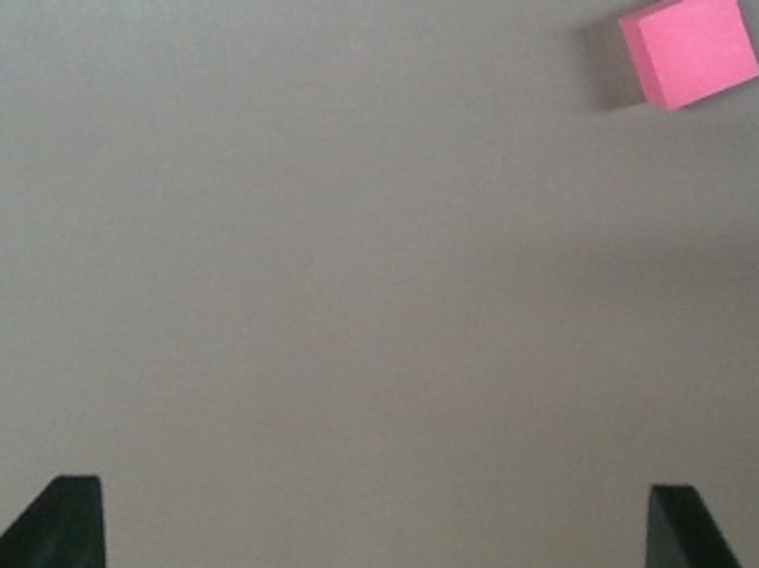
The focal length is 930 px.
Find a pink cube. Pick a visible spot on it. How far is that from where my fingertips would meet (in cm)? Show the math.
Where the fingertips would meet: at (376, 536), depth ~ 16.4 cm
Pink cube: at (690, 44), depth ~ 55.6 cm
Ahead = object depth - fingertip depth = 55.6 - 16.4 = 39.2 cm
Right of the fingertips ~ 16.4 cm
Down from the fingertips ~ -14.8 cm
Straight-line distance = sqrt(ahead**2 + right**2 + down**2) = sqrt(39.2**2 + 16.4**2 + (-14.8)**2) = 45.0 cm
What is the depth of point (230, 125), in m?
0.630
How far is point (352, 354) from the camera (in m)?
0.660
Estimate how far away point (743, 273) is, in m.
0.644
